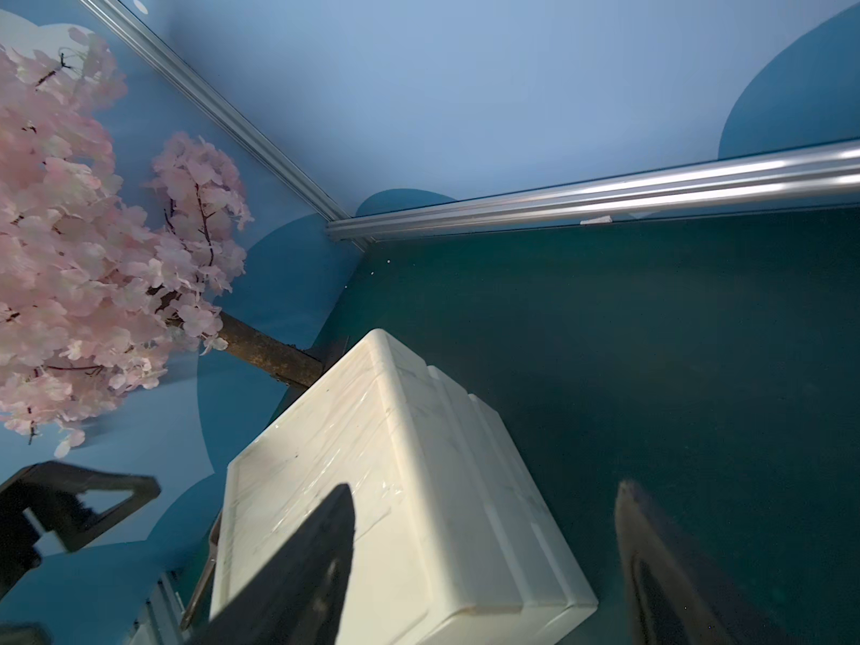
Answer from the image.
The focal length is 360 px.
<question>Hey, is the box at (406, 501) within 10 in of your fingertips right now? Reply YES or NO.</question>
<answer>YES</answer>
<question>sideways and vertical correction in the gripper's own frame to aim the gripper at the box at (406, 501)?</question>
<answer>1.7 in to the left, 4.3 in down</answer>
